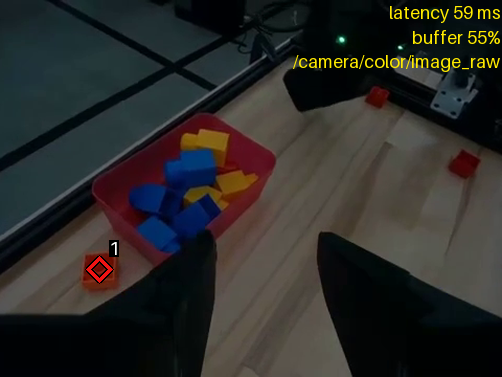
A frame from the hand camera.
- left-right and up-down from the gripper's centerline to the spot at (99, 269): left: 15.7 cm / down: 14.0 cm
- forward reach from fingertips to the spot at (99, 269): 20.4 cm
